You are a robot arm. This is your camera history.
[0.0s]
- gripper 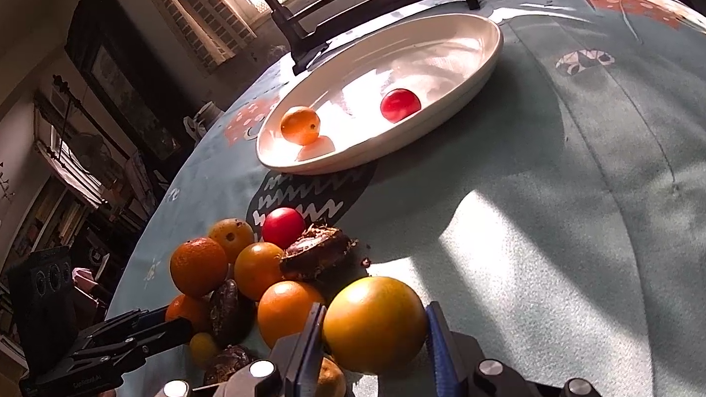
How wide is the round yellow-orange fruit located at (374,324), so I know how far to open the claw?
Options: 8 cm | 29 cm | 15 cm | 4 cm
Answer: 4 cm
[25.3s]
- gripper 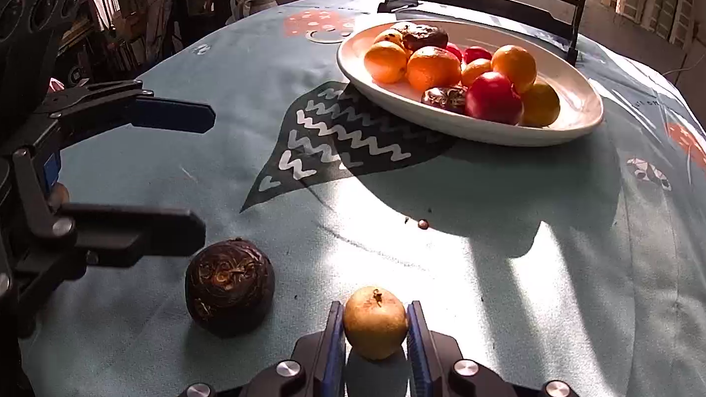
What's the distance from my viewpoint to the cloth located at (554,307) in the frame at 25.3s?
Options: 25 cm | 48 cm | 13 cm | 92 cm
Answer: 13 cm
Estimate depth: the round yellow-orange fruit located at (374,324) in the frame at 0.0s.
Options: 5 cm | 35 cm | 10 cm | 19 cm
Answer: 10 cm
